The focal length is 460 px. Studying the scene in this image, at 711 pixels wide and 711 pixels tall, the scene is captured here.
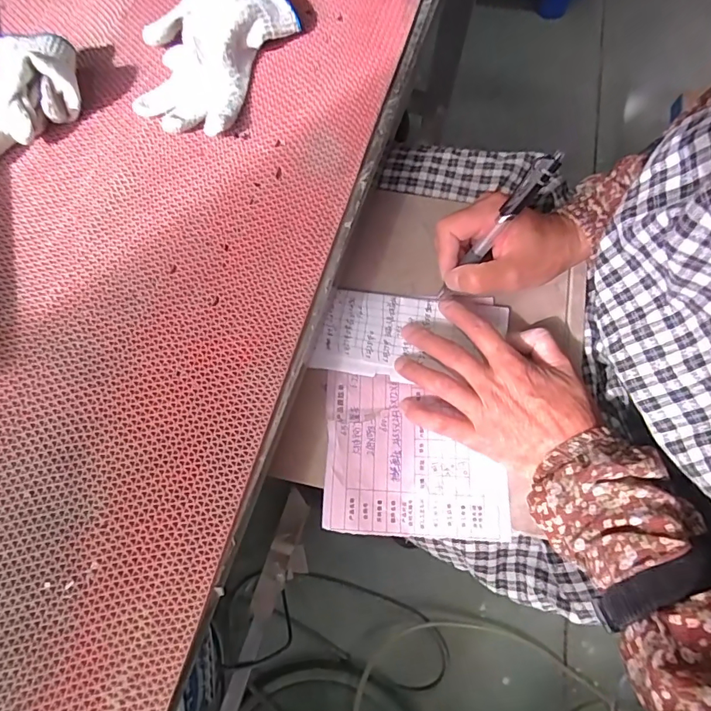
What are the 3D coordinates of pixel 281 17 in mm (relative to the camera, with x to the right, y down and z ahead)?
(-69, -308, 411)

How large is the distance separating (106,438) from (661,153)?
1.337 ft

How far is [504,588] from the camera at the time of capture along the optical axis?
0.387 metres

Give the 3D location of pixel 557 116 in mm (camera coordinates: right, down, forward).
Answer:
(580, -695, 1356)

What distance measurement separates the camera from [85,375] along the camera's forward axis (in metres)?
0.332

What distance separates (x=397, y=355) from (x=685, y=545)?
0.226 meters

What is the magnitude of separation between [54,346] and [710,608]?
17.71 inches

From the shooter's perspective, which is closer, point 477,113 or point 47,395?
point 47,395

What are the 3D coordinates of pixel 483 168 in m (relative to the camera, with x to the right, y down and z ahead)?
(0.122, -0.183, 0.451)

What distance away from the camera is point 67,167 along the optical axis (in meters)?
0.390

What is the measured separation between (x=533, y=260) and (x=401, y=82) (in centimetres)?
21.1

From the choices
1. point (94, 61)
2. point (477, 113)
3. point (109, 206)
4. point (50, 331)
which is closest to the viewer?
point (50, 331)

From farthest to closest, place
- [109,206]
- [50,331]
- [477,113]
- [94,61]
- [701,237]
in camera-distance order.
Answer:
[477,113] → [94,61] → [109,206] → [50,331] → [701,237]

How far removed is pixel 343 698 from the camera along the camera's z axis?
0.837m

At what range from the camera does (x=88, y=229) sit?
0.372 m

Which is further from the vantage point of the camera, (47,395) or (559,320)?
(559,320)

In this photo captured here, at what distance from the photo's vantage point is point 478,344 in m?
0.372

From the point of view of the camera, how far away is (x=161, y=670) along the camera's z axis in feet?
0.899

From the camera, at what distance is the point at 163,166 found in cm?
39.3

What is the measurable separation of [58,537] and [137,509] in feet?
0.182

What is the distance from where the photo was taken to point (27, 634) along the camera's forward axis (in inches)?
11.00

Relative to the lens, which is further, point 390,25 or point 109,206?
point 390,25

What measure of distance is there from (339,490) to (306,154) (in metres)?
0.287
